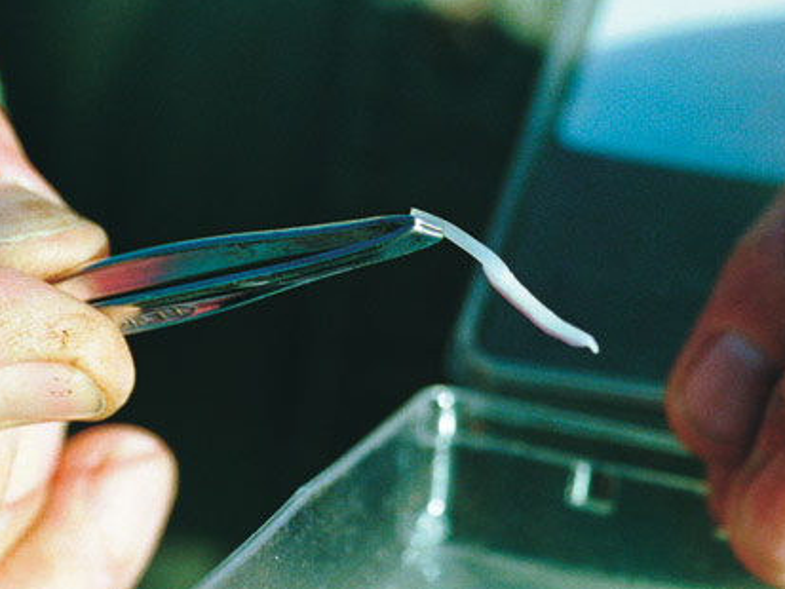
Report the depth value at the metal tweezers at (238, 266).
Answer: around 19.3 cm
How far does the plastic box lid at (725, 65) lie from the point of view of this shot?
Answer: around 27.2 cm
